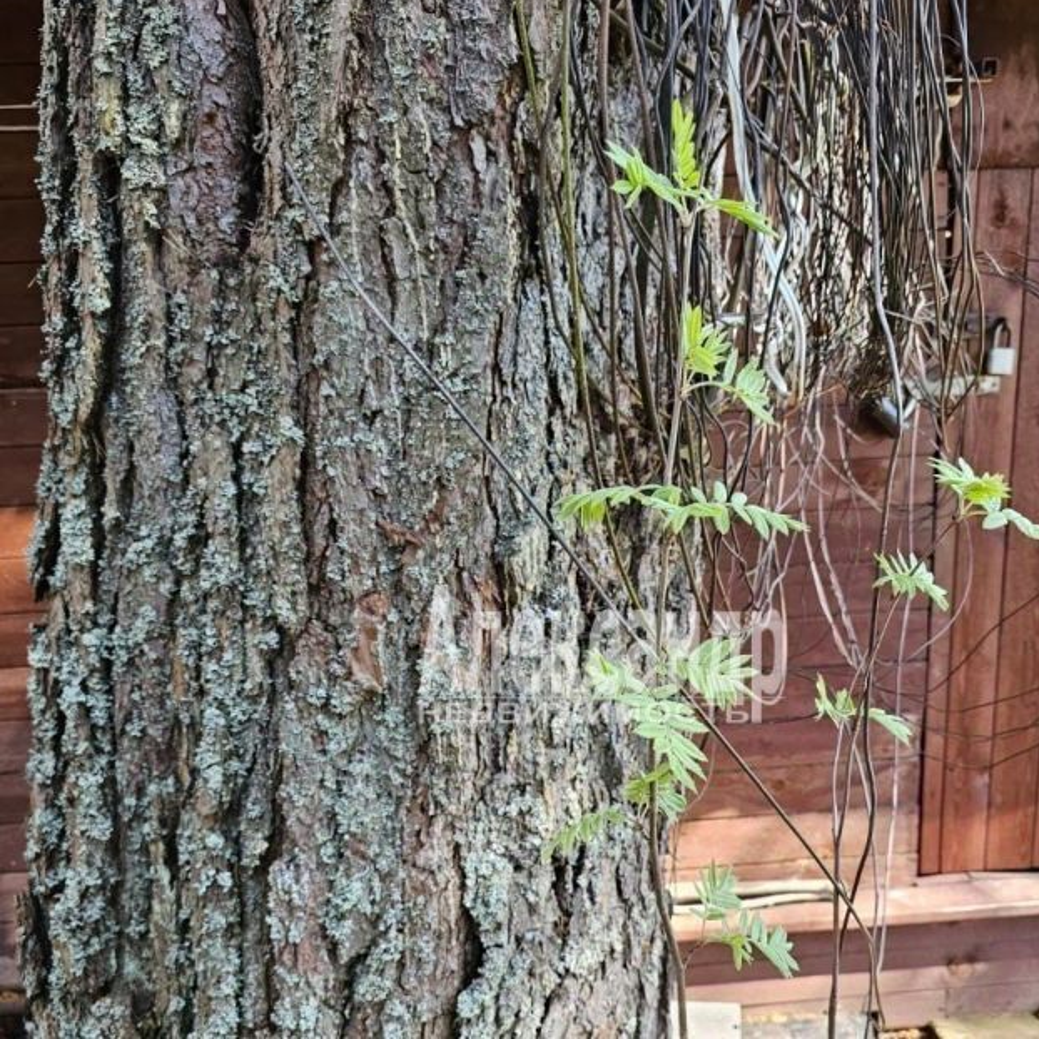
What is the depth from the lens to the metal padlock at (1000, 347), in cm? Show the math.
Edge pixels: (1004, 317), (997, 377)
Physical size parallel to the image plane: about 13.6 cm
Size in pixels = sqrt((1004 - 997)^2 + (377 - 317)^2) = 60 px
Focal length: about 1040 px
Distance from the camera = focal length * physical size / size in pixels = 1040 * 13.6 / 60 = 235.7 cm
